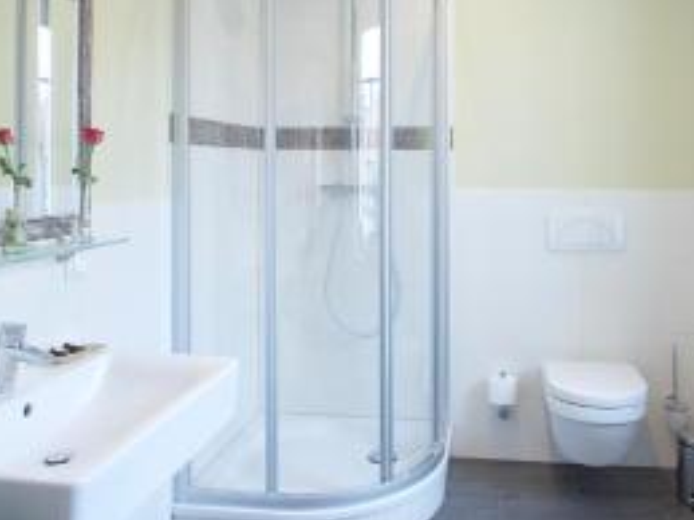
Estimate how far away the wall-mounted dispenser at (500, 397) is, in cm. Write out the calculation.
Endpoints: (504, 368), (502, 419)
Real size ~ 22.4 cm
Size in the image = sqrt((504 - 502)**2 + (419 - 368)**2) = 51 px
Focal length ~ 680 px
Depth = focal length * real size / size in the image = 680 * 22.4 / 51 = 298.7 cm
